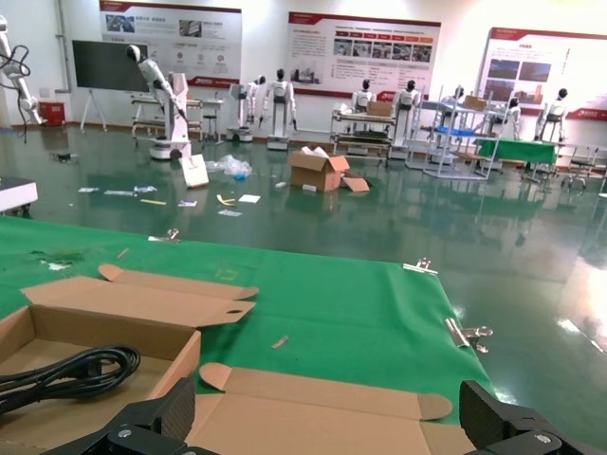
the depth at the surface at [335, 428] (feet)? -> 1.3 feet
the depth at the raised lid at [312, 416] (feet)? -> 1.3 feet
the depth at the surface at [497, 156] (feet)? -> 17.6 feet
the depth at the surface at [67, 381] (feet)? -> 1.3 feet
